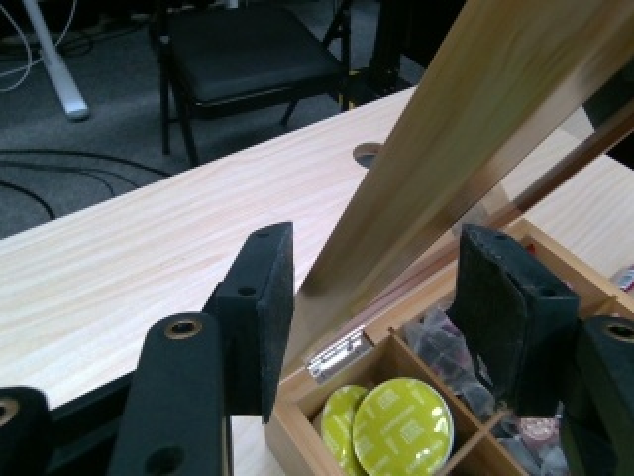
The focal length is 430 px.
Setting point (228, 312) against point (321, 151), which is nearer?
point (228, 312)

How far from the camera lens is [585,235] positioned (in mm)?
411

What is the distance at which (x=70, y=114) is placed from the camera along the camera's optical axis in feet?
4.963

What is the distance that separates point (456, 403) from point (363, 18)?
2.254 metres

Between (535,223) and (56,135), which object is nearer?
(535,223)

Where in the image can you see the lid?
(476, 127)

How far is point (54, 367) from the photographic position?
0.297m

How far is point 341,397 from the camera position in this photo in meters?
0.241

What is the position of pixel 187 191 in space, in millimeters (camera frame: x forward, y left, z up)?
(419, 124, 45)

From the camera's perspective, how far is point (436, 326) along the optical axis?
0.840 ft

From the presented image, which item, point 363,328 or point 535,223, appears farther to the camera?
point 535,223

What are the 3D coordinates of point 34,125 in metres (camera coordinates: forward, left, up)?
(1.501, 0.959, 0.382)

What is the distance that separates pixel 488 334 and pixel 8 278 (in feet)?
1.236

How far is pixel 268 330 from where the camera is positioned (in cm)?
7.6

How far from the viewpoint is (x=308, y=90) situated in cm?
103.4

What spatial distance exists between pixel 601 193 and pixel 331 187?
0.969 feet

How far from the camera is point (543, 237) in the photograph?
301 mm

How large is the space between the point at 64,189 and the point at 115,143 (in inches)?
9.52
